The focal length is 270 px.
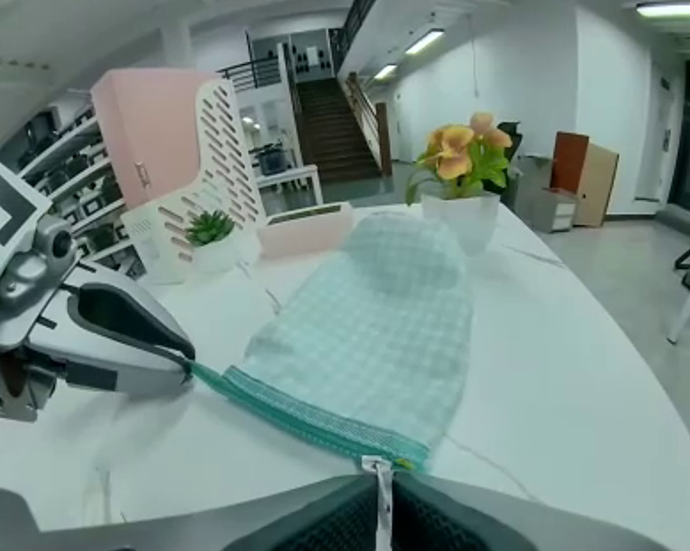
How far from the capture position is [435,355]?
0.14m

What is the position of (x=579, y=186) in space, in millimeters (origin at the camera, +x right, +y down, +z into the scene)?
(2314, -1058, 2172)

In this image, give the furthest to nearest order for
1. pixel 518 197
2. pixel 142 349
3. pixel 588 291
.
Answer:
pixel 518 197 → pixel 588 291 → pixel 142 349

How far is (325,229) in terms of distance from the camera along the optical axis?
379mm

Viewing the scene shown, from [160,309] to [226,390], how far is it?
0.301 ft

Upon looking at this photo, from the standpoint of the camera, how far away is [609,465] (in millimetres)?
67

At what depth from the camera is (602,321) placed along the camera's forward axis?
5.94 inches

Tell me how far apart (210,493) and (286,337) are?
100 mm

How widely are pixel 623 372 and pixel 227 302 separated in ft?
1.21

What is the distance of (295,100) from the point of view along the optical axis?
172.62 inches

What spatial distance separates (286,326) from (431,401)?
103 mm

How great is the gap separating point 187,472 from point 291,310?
12.0cm

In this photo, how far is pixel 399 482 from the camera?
3.07 inches

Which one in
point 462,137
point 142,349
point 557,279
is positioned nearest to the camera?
point 142,349

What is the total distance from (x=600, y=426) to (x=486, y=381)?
0.07m

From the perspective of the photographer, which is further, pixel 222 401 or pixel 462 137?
pixel 462 137

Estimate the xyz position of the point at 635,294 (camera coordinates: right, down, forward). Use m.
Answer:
(1.961, 0.002, 1.220)

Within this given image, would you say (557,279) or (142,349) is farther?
(557,279)

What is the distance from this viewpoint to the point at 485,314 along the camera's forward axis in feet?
0.62

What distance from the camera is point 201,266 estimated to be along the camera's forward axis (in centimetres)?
40.3

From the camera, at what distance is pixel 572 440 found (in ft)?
0.28

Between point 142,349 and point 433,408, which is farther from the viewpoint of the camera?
point 142,349

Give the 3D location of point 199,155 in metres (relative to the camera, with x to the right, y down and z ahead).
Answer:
(-0.246, -0.210, 0.438)
